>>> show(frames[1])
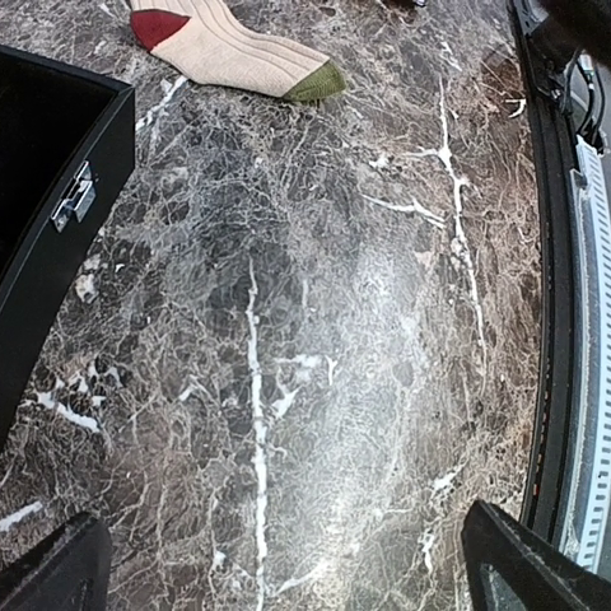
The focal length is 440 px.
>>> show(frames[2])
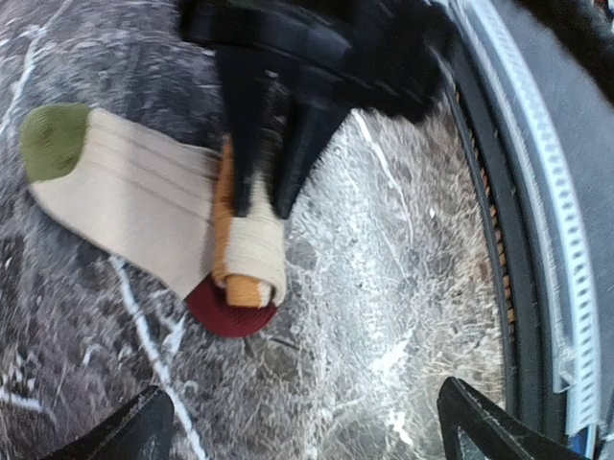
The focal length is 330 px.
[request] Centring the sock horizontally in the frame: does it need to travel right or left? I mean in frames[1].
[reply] right
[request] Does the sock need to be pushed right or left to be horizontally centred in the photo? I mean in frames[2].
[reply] right
